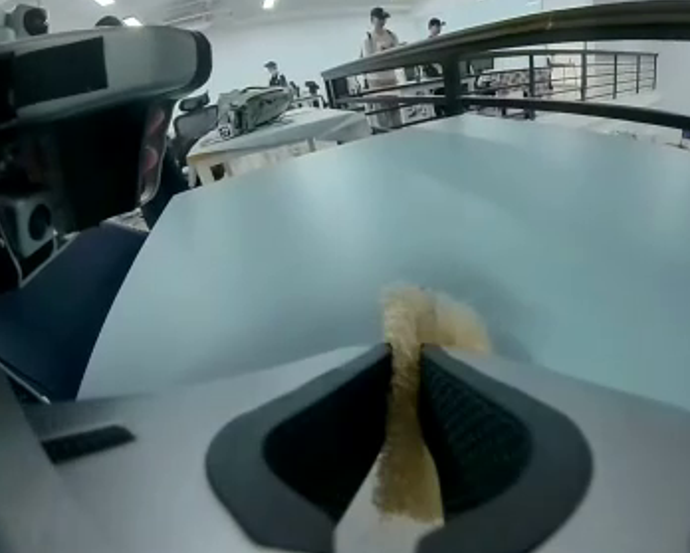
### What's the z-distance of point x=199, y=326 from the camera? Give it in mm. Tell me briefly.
Around 261 mm.

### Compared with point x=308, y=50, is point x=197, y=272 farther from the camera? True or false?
False.

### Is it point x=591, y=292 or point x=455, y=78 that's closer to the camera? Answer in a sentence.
Point x=591, y=292 is nearer the lens.

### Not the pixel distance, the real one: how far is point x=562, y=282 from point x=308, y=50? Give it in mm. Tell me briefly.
Around 6616 mm.

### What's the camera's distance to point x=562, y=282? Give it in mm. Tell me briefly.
Somewhere near 192 mm.

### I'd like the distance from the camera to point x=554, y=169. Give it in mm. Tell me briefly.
Depth: 338 mm.

